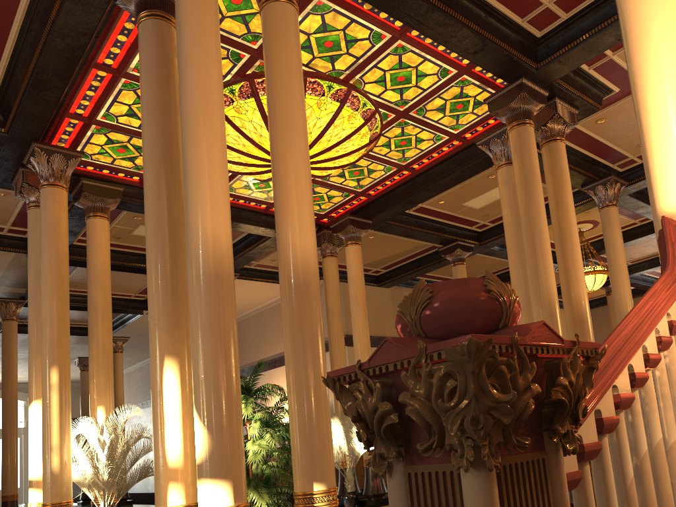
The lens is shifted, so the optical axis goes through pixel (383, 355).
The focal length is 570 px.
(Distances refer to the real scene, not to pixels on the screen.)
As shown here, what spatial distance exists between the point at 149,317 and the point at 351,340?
1157 cm

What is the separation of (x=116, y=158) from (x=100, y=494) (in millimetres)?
5255

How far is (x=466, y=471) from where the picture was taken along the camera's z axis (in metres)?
1.10

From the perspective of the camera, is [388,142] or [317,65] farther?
[388,142]

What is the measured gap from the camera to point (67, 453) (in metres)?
7.75

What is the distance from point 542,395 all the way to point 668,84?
2.07 meters

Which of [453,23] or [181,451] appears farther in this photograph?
[453,23]

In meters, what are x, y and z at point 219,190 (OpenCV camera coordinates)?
(-1.29, -1.29, 4.47)

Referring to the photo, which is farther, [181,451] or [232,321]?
[181,451]

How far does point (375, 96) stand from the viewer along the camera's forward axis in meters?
8.30

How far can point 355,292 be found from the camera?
11.8 meters

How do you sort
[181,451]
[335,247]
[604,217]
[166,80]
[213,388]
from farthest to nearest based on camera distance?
1. [335,247]
2. [604,217]
3. [166,80]
4. [181,451]
5. [213,388]

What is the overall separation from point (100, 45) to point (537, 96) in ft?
18.3

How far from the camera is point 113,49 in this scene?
6.81 metres

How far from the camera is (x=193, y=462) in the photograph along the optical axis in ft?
15.8

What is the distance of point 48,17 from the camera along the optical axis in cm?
600

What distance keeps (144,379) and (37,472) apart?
822 inches

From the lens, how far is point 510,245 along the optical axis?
29.4 feet

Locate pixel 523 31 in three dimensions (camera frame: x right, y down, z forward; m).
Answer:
(1.72, -4.11, 7.27)

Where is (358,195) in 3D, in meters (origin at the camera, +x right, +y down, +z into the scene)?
(-0.53, -3.21, 11.45)

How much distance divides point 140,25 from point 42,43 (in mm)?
1786

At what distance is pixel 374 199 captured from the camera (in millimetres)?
11710

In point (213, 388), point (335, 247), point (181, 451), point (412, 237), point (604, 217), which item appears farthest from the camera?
point (412, 237)
